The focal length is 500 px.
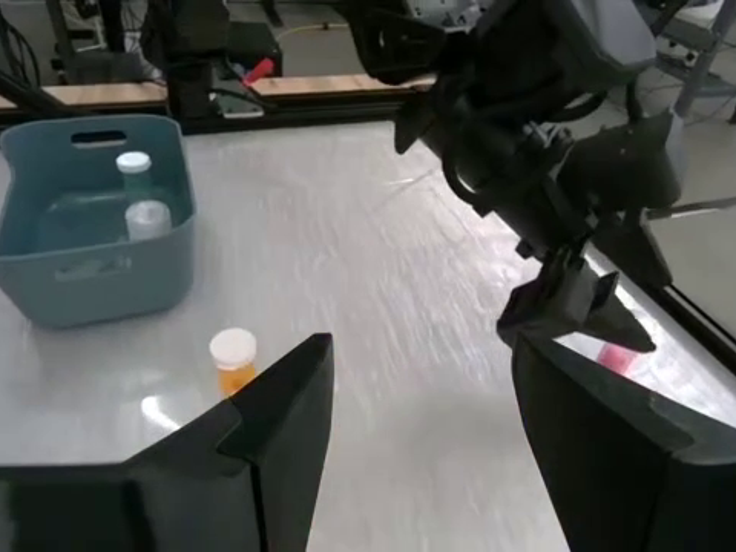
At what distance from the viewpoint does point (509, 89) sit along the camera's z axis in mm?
251

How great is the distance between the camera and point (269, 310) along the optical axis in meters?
0.40

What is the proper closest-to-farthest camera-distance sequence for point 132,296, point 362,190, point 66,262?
point 66,262
point 132,296
point 362,190

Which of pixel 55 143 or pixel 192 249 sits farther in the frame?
pixel 55 143

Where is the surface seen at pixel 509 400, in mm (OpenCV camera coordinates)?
(101, 89, 351)

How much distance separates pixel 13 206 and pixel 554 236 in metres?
0.41

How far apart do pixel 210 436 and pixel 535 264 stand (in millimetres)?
451

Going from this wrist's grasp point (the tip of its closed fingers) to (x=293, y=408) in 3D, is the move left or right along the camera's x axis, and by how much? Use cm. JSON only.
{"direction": "left", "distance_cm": 2.5}

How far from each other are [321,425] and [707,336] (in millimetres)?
435

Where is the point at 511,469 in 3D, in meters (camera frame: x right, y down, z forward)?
(0.091, 0.122, 0.310)

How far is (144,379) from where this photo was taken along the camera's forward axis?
1.135ft

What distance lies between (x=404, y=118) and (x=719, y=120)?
391.3cm

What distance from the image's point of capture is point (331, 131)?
66.6 centimetres

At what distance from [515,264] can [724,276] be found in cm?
196.9

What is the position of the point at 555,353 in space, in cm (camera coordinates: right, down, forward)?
(3.5, 1.4, 9.1)

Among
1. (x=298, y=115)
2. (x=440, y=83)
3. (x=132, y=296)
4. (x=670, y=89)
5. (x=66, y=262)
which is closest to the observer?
(x=440, y=83)

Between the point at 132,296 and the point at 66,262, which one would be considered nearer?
the point at 66,262

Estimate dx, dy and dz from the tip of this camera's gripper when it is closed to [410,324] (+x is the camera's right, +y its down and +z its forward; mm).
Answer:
(20, 21, 295)

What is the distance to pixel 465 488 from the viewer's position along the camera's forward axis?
29.9 cm

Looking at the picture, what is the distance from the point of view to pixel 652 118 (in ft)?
0.86

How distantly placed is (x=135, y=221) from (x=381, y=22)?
0.23m

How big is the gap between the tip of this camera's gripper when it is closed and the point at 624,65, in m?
0.18

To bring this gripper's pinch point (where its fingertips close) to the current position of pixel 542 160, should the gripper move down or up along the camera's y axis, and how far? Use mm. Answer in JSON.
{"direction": "up", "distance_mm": 84}

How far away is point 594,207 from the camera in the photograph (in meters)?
0.29

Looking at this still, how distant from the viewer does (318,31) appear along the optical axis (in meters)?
3.95

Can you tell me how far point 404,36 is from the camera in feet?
0.90

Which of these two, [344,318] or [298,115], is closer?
[344,318]
